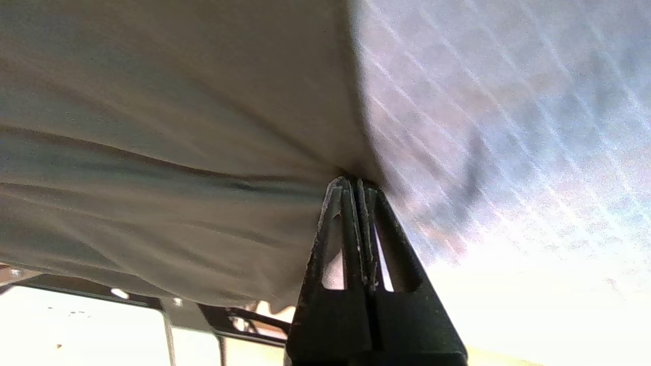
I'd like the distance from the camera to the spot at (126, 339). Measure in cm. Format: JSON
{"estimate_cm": 38.5}
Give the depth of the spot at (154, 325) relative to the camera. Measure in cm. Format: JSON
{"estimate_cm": 38.0}
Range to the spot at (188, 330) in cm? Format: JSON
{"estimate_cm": 36.9}
